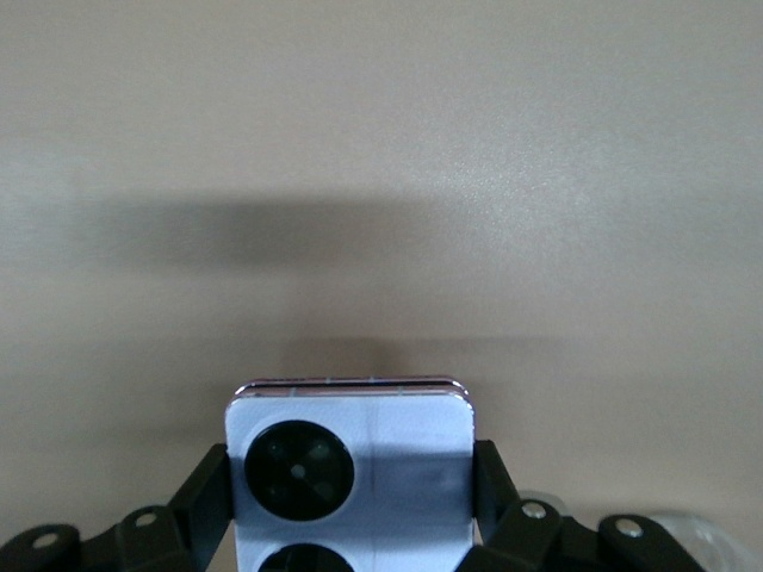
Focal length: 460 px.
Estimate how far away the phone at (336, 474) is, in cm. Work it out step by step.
Actual span ~ 7.2 cm
Edges: (231, 474), (471, 474)
Span in pixels = 471 - 231 = 240 px
Depth = focal length * actual span / span in pixels = 460 * 7.2 / 240 = 13.8 cm
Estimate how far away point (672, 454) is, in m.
0.21
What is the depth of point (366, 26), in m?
0.18
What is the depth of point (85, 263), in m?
0.20
